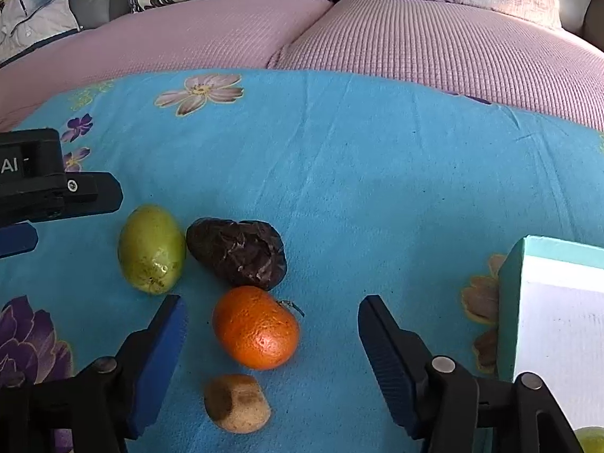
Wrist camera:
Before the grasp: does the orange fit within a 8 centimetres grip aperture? Yes.
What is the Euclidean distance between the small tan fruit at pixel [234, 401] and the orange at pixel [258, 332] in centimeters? 2.7 centimetres.
